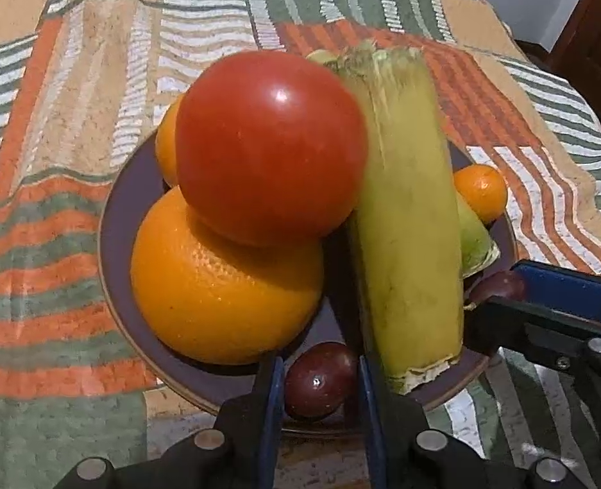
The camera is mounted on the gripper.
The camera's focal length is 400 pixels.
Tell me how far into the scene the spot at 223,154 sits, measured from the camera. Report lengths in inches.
3.2 in.
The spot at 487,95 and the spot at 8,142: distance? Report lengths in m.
0.348 m.
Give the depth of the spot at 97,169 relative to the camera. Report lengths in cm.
18.7 cm.
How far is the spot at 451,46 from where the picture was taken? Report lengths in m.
0.337 m.
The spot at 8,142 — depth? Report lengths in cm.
19.9 cm.
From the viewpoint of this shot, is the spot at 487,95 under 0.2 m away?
No.
